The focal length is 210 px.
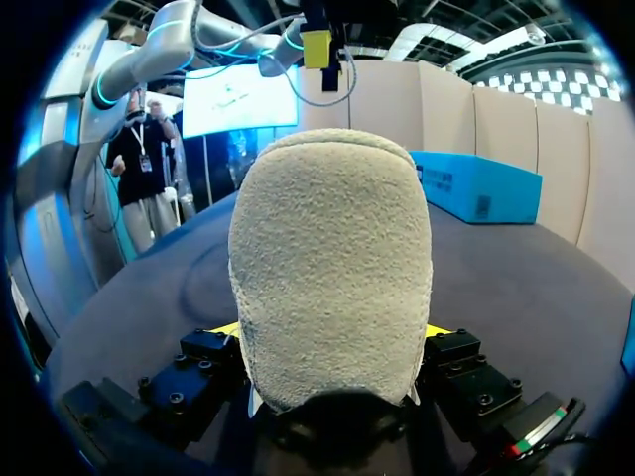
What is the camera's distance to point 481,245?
272 millimetres

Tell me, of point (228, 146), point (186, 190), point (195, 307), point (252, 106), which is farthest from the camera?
point (186, 190)

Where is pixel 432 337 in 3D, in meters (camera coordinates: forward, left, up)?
(0.077, -0.044, -0.041)

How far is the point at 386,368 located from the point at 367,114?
1.98 m

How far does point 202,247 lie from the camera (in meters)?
0.29

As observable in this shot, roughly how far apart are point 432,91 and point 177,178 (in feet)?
9.19

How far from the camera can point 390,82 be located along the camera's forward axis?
140.3 cm

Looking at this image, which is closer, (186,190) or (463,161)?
(463,161)

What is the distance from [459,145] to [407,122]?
25.00 inches

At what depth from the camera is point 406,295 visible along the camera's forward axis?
0.184 feet

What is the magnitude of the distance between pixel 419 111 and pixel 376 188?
77.21 inches

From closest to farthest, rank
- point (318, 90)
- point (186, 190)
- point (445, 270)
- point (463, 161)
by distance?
point (445, 270) < point (463, 161) < point (318, 90) < point (186, 190)

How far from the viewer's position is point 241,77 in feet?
4.07

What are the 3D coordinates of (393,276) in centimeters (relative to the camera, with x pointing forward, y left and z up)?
(5.5, -1.7, -0.9)

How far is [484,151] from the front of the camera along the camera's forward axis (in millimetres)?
1646

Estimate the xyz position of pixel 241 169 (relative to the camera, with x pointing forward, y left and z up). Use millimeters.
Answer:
(1896, 914, 767)

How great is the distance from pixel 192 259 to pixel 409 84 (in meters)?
2.02

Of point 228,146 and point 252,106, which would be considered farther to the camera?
point 228,146

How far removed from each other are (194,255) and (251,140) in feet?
6.43

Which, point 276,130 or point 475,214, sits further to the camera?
point 276,130

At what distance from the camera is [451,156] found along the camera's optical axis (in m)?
0.39

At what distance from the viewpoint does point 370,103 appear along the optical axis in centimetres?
154.3

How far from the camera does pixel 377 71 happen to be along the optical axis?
4.538ft
